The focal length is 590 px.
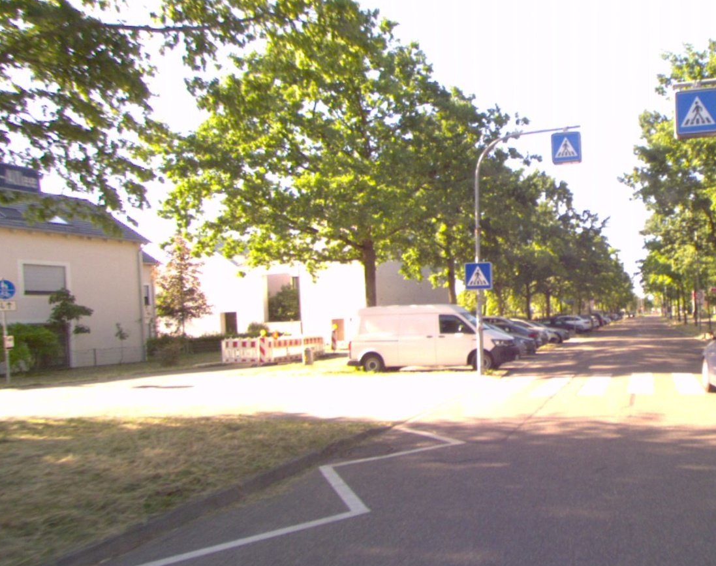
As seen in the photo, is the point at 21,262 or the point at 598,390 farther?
the point at 21,262

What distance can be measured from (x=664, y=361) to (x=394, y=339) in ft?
29.0

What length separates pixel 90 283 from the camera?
121 feet

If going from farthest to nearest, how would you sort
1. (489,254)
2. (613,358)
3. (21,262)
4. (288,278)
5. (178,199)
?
(288,278), (21,262), (489,254), (178,199), (613,358)

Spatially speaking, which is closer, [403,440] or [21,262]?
[403,440]

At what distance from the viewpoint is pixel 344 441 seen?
8.33 m

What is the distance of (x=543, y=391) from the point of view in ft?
41.6

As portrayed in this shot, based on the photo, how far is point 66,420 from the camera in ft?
44.4

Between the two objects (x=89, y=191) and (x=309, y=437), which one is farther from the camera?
(x=89, y=191)

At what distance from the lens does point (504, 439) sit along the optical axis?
804 centimetres

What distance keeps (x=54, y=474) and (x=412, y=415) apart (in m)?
5.28

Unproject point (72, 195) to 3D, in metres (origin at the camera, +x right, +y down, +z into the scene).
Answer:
(-3.62, -1.15, 9.85)

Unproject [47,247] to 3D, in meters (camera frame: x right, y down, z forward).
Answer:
(-14.20, -1.57, 35.54)

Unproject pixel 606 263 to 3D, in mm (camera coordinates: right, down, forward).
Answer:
(29459, -2602, 66070)

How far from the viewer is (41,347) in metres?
31.9

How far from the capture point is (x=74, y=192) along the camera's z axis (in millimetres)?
9489

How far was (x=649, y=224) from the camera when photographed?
3782cm

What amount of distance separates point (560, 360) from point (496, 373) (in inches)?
200

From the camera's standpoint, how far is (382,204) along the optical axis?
21.8 meters

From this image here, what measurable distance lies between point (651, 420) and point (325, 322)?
46.6 metres

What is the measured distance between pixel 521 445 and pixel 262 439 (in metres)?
3.65

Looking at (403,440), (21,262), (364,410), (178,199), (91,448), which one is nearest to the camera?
(403,440)

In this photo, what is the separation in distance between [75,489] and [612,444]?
19.0ft
